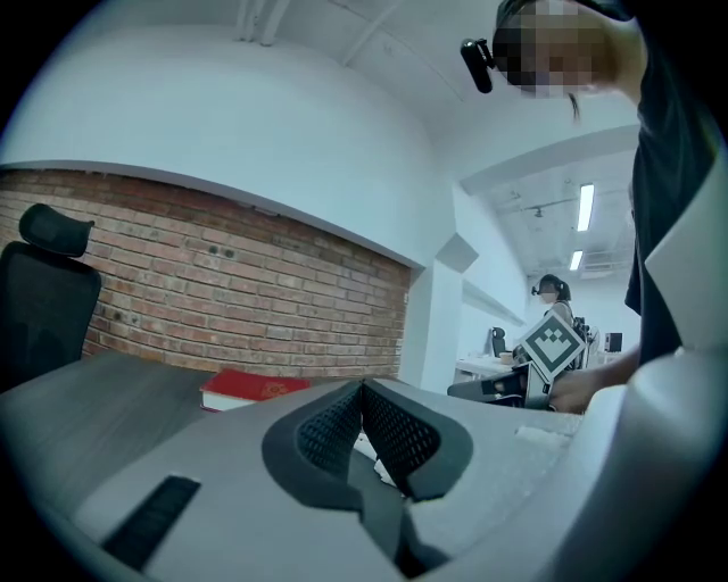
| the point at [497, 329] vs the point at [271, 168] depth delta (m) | 1.572 |
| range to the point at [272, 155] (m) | 0.594 |
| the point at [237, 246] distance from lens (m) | 0.646 |
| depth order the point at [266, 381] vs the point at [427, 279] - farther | point at [427, 279] |
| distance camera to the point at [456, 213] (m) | 1.010 |
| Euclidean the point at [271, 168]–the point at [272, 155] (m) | 0.079 |
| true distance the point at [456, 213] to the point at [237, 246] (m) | 1.271 |
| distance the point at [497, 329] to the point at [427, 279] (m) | 2.002 |
